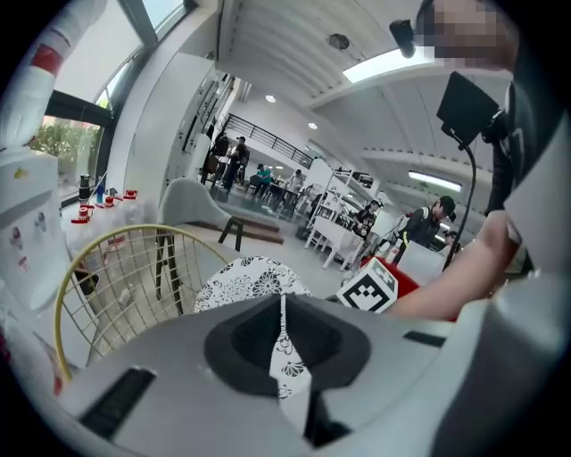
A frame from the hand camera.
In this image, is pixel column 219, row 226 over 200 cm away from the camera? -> nope
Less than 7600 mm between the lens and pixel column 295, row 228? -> yep
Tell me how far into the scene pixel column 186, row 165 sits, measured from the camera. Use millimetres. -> 1434 mm.
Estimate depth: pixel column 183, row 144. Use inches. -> Somewhere near 41.2 in.
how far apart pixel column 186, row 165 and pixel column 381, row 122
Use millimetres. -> I get 3231 mm.
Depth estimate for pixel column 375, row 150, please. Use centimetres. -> Maybe 271.5 cm.
